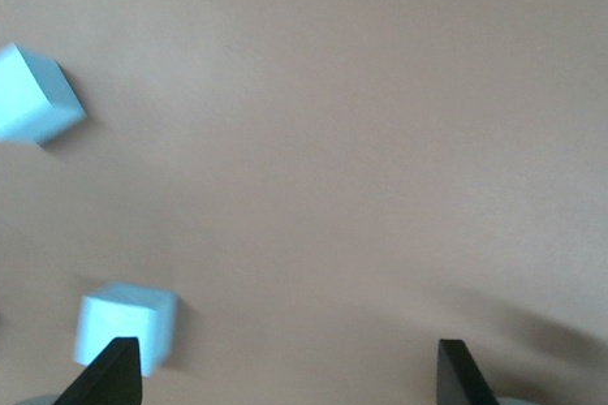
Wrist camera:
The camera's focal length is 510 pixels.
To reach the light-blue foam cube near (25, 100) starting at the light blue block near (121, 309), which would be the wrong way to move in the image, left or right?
Right
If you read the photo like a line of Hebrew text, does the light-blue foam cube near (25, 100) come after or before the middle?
After
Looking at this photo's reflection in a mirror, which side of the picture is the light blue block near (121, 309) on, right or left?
Right
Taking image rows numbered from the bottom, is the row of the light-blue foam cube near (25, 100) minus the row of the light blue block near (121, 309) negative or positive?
Positive
